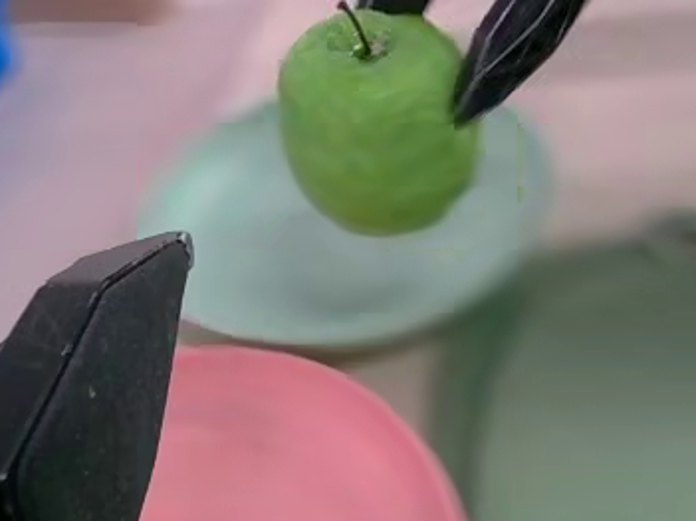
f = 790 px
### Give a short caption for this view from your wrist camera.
Gripper with fruit above a dish

### Work out how far the spot at <423, 258> is from the camera's viewpoint. Answer in a sentence.
In camera coordinates, the spot at <423, 258> has a depth of 34 centimetres.

### whats closer to the camera the apple at <373, 125> or the spot at <139, 494>
Answer in a sentence.
For the apple at <373, 125> versus the spot at <139, 494>, closer to the camera is the spot at <139, 494>.

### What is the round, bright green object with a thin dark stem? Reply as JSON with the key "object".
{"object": "apple"}

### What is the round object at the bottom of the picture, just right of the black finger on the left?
A pink plate or bowl

### How much is the distance from the spot at <90, 498> to the apple at <373, 125>? Answer in a sentence.
The Euclidean distance from the spot at <90, 498> to the apple at <373, 125> measures 18 centimetres.

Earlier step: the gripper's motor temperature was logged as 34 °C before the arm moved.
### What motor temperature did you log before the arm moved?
The gripper's motor temperature was logged as 34 °C.

